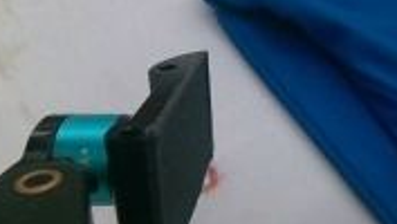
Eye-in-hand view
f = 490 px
Input: distance camera the point at (x=138, y=135)
Output: 7.9 cm
Input: distance camera the point at (x=86, y=70)
Output: 20.8 cm
Input: distance camera the point at (x=180, y=200)
Output: 8.9 cm
Input: distance camera the point at (x=59, y=83)
Output: 20.5 cm
Input: distance camera the point at (x=220, y=90)
Output: 19.6 cm
Input: distance camera the point at (x=35, y=196)
Output: 7.3 cm
Input: Say the depth of the point at (x=205, y=41).
Output: 21.4 cm
Input: Estimate how far the point at (x=59, y=83) lies from the point at (x=205, y=41) in the physical scene.
Output: 6.1 cm
